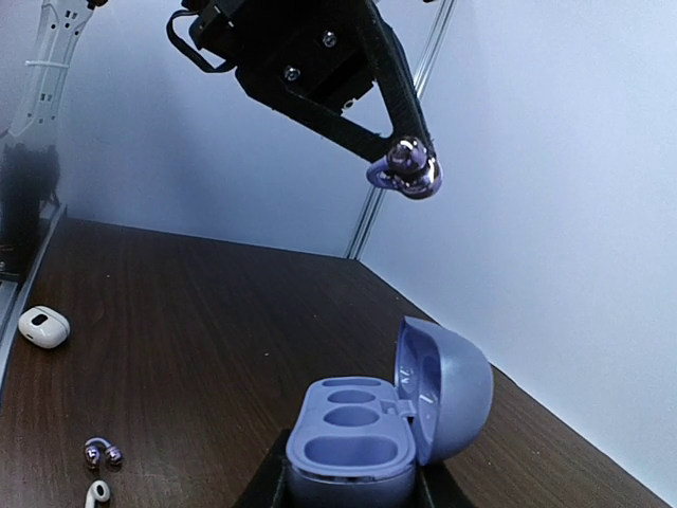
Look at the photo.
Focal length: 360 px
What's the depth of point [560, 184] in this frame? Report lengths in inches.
22 inches or so.
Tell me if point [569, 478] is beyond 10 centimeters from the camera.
yes
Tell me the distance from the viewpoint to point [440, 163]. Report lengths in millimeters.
Roughly 805 millimeters.
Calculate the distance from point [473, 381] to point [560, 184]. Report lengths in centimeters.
approx 65 centimeters
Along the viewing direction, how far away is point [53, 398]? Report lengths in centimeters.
It's 21 centimeters away.
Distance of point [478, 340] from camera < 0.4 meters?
no
